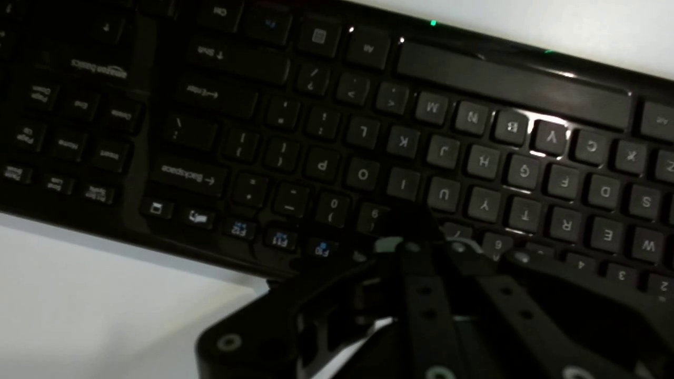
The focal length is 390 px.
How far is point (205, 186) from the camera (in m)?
0.17
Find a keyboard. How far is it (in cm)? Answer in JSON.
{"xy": [225, 128], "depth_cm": 17.8}
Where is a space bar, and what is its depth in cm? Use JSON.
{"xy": [534, 90], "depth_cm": 18.0}
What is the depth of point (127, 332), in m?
0.19
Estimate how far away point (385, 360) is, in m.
0.08
